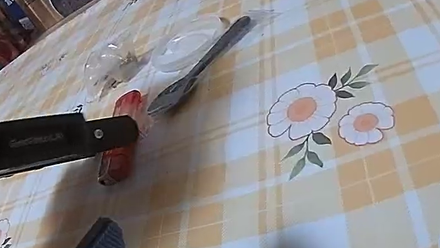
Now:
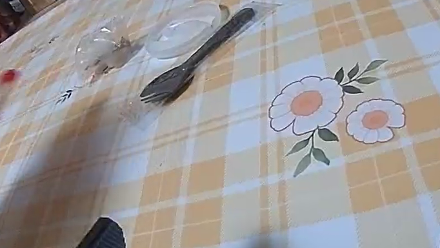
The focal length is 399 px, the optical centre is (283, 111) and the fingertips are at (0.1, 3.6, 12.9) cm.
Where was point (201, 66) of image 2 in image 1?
[203, 78]
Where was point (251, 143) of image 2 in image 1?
[250, 149]
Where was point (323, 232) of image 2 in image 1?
[316, 230]
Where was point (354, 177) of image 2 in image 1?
[345, 178]
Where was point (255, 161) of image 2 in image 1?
[254, 166]
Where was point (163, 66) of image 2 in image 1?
[167, 79]
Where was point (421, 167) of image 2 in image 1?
[409, 166]
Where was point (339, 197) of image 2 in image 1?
[332, 197]
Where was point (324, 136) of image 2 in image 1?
[318, 140]
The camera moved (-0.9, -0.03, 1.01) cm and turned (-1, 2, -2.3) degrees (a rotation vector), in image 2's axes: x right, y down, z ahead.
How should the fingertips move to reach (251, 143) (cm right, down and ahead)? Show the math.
Match in image 1: (250, 149)
Lens distortion: small
Without the rotation = (250, 149) rotated by (1, -2, 2.3) degrees = (235, 140)
Disparity in x = 235 - 251 = -16 px
Pixels from centre = 235 - 283 = -48 px
Depth = (focal length * move right - pixels from centre * move ahead) / disparity = (399 * (-0.9) - (-48) * 1.01) / (-16) = (-359.1 - (-48.48)) / (-16) = -310.62 / (-16) = 19.4 cm
Right of the camera = (x - centre x) * depth / focal length = (251 - 283) * 19.4 / 399 = -1.6 cm
Down from the camera = (y - centre y) * depth / focal length = (143 - 111) * 19.4 / 399 = 1.6 cm
From the fingertips = (right, down, depth) - fingertips = (-1.6, 1.6, 19.4) - (0.1, 3.6, 12.9) = (-1.7, -2.0, 6.5) cm
Between the fingers? no
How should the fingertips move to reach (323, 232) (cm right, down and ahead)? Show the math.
Match in image 1: (316, 230)
Lens distortion: small
Without the rotation = (316, 230) rotated by (1, -2, 2.3) degrees = (297, 223)
Disparity in x = 297 - 323 = -26 px
Pixels from centre = 297 - 283 = 14 px
Depth = (focal length * move right - pixels from centre * move ahead) / disparity = (399 * (-0.9) - 14 * 1.01) / (-26) = (-359.1 - 14.14) / (-26) = -373.24 / (-26) = 14.4 cm
Right of the camera ≈ 1.5 cm
Down from the camera ≈ 4.5 cm
From the fingertips = (right, down, depth) - fingertips = (1.5, 4.5, 14.4) - (0.1, 3.6, 12.9) = (1.4, 0.9, 1.5) cm
Between the fingers? maybe
